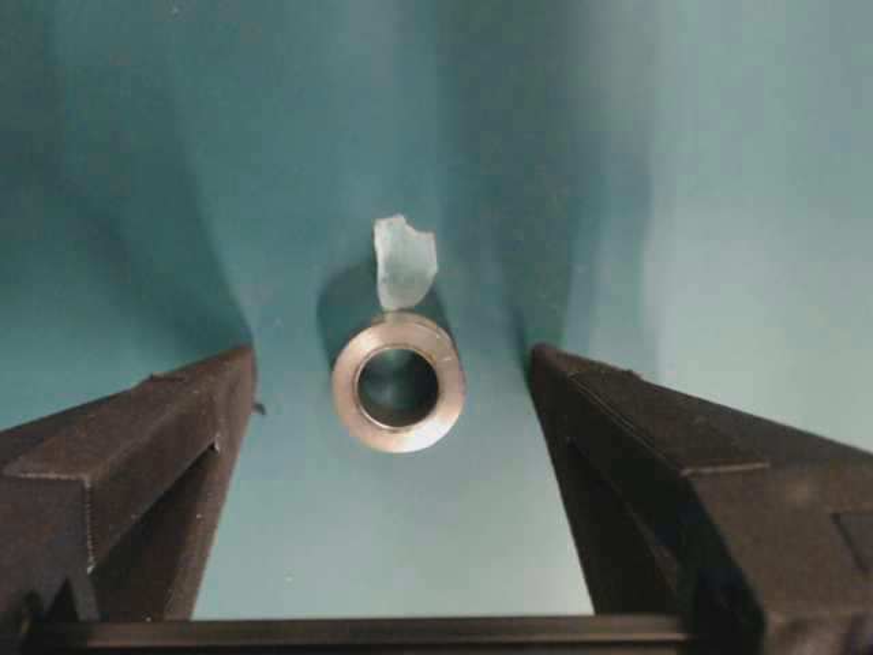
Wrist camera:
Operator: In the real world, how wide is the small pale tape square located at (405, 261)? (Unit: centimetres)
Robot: 1.2 centimetres.
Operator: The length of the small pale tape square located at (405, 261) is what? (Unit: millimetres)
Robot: 18 millimetres.
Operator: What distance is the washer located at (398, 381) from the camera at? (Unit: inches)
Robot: 6.8 inches.
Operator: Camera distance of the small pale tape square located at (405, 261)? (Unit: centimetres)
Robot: 16.8 centimetres.
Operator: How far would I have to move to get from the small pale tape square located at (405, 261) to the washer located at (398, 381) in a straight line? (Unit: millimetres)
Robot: 24 millimetres.
